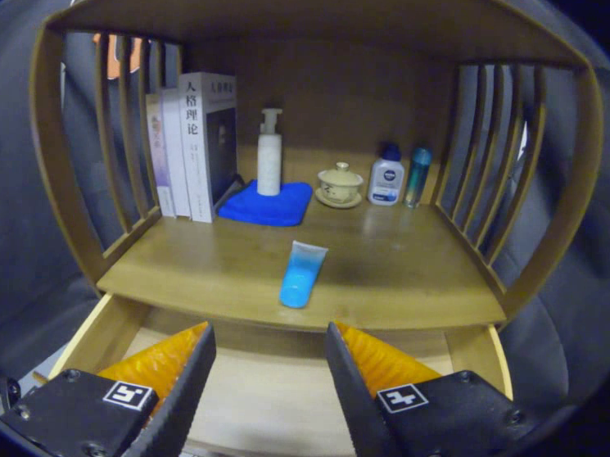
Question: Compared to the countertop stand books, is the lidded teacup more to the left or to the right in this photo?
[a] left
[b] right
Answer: [b] right

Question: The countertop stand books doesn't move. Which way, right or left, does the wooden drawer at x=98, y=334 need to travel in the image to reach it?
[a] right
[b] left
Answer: [a] right

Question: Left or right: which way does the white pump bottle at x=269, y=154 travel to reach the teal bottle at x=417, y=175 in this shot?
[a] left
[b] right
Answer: [b] right

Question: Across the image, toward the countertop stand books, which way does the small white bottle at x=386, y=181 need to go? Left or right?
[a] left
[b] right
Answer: [a] left

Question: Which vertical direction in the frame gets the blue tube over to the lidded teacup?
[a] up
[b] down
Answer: [a] up

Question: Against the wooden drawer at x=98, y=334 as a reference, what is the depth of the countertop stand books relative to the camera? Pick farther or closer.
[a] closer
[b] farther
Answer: [b] farther

